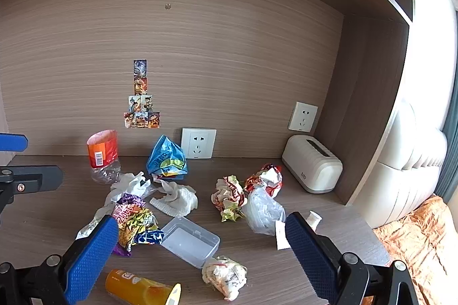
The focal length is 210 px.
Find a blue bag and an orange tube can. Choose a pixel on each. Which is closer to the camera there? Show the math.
Blue bag: at (167, 158), depth ≈ 43.4 cm
Orange tube can: at (143, 295), depth ≈ 19.4 cm
Comparison: 19.4 < 43.4
Closer to the camera: orange tube can
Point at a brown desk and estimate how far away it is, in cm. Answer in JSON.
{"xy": [281, 278], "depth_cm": 27.4}
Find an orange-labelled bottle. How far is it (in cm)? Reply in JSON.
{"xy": [101, 154], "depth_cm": 37.2}
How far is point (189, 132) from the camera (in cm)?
49.6
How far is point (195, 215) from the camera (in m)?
0.378
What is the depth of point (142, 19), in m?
0.339
